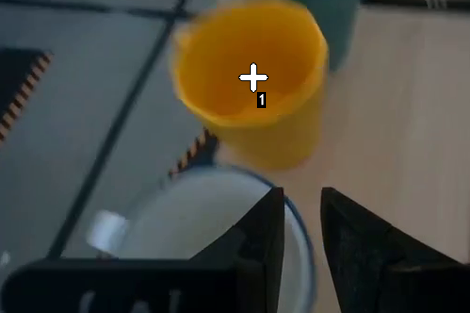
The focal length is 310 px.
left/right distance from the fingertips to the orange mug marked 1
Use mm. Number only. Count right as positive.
-29
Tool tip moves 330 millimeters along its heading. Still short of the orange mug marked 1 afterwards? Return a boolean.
False
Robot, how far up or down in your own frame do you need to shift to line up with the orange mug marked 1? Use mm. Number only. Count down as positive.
-29
